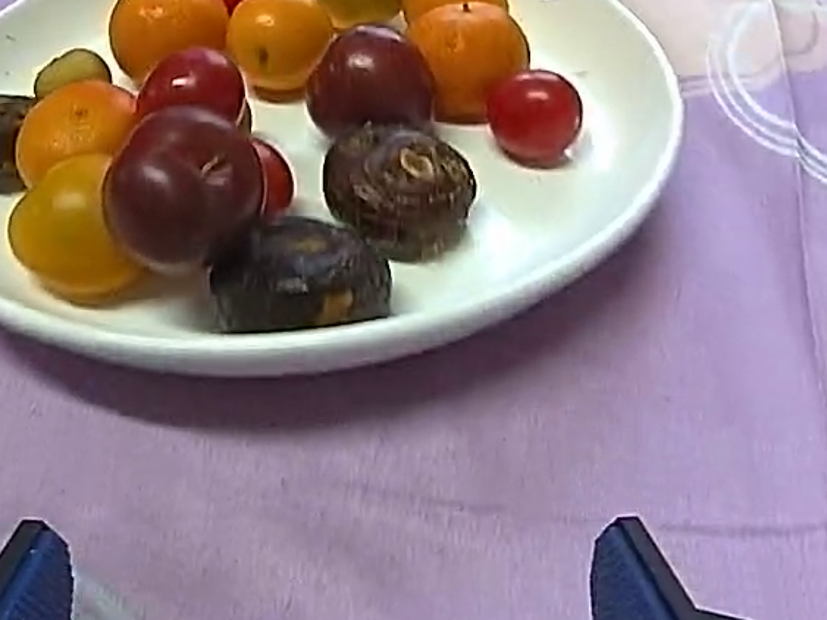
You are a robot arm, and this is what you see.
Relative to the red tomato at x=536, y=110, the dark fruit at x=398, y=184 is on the left in the image.
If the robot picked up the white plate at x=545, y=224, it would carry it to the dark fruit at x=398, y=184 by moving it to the left in the frame.
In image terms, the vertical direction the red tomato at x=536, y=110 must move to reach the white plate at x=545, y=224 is down.
